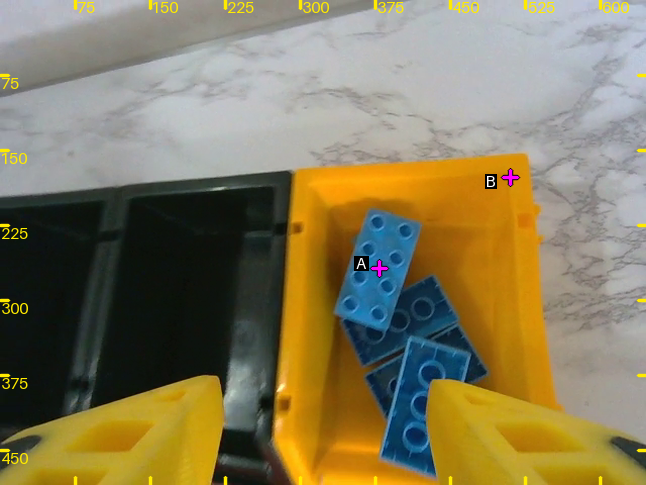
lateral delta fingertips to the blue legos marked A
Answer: Right: 2.9 centimeters.
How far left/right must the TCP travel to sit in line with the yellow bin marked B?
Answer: Right: 8.8 centimeters.
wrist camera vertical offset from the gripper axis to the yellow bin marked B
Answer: Up: 2.3 centimeters.
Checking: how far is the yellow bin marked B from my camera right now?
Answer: Around 18.9 centimeters.
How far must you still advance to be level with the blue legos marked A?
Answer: Around 12.5 centimeters.
